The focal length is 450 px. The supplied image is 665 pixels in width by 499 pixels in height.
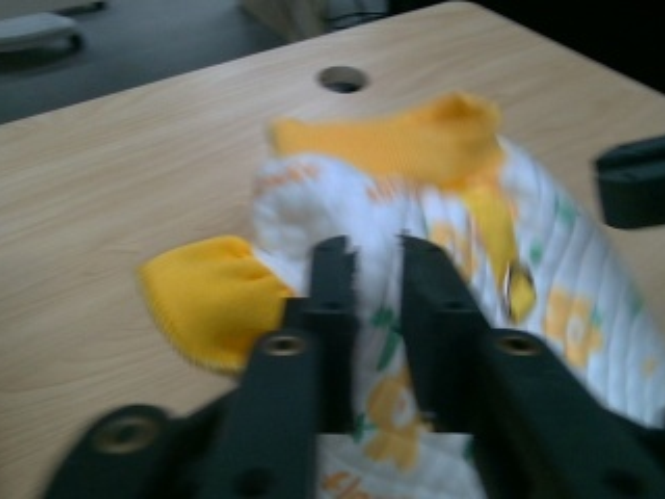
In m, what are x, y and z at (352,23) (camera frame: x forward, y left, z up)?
(1.647, -0.072, 0.826)

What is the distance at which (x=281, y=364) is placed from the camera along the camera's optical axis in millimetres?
66

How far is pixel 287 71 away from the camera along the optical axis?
1.407 ft

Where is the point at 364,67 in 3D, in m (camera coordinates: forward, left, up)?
(0.440, -0.031, 0.178)

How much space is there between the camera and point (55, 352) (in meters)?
0.234

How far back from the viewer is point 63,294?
25.8 centimetres

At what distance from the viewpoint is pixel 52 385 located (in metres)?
0.223

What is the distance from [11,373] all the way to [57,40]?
168.7 centimetres

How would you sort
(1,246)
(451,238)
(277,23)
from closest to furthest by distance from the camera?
1. (451,238)
2. (1,246)
3. (277,23)

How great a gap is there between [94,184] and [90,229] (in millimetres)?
46

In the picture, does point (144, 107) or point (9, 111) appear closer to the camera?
point (144, 107)

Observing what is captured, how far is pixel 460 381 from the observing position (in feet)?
0.247

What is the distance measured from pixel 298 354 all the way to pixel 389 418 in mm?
40

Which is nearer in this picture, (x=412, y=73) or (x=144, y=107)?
(x=144, y=107)

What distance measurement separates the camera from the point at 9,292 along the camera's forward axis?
258mm

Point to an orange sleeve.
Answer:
[204, 298]

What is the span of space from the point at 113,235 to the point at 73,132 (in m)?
0.129

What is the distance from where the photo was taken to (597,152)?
36.6 centimetres
